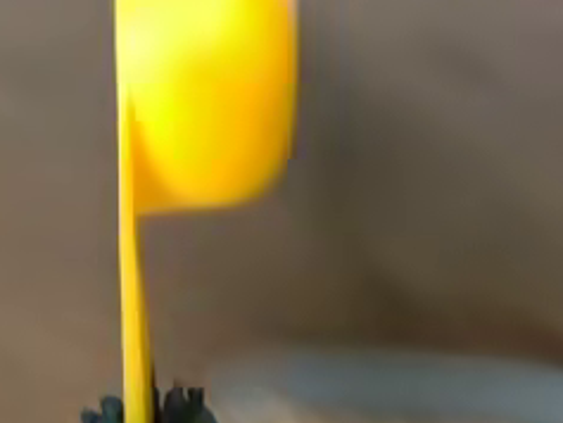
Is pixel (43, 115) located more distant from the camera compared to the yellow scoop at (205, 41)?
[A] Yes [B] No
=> [A]
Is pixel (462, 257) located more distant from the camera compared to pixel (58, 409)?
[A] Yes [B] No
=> [A]
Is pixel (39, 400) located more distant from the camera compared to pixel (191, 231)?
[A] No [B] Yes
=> [A]
